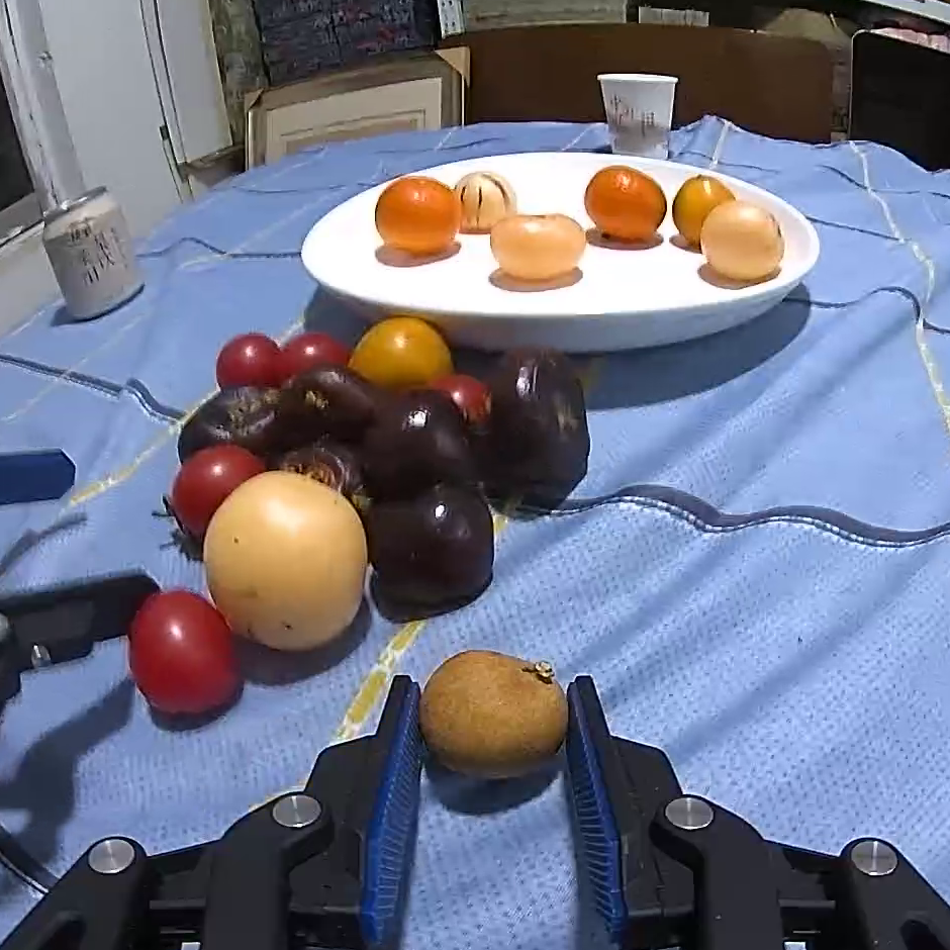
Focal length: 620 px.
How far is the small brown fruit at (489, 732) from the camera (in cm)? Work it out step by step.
Real size ≈ 2.4 cm
Opposite edges: (482, 779), (503, 654)
Size in pixels = sqrt((503 - 482)^2 + (779 - 654)^2) = 127 px
Depth = focal length * real size / size in pixels = 620 * 2.4 / 127 = 11.7 cm
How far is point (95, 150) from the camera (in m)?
1.037
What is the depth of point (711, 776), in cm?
11.8
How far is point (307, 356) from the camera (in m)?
0.220
